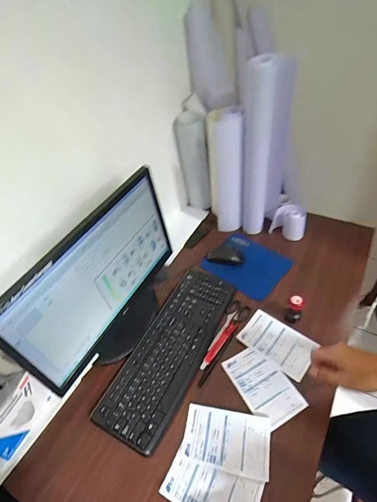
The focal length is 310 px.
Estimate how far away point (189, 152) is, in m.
0.932
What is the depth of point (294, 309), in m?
0.723
